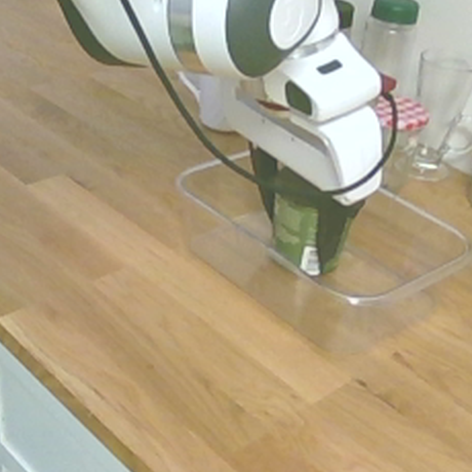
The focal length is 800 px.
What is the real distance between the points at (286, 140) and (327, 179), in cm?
6.0
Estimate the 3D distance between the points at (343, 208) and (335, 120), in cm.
11.1
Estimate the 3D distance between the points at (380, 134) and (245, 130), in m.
0.16
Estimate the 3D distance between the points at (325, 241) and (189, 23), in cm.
27.0
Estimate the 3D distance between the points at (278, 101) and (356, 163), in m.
0.08
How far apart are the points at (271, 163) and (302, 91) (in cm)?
16.3
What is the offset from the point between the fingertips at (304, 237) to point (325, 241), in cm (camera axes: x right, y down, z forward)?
1.4, 1.0, -5.7
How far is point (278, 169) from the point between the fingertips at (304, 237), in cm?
7.2
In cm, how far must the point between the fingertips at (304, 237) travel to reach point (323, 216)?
7.6
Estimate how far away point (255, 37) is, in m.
0.53
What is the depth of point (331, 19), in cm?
63.1
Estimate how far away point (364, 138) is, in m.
0.64
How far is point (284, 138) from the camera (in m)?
0.71
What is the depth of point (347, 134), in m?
0.63
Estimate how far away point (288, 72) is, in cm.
62.9
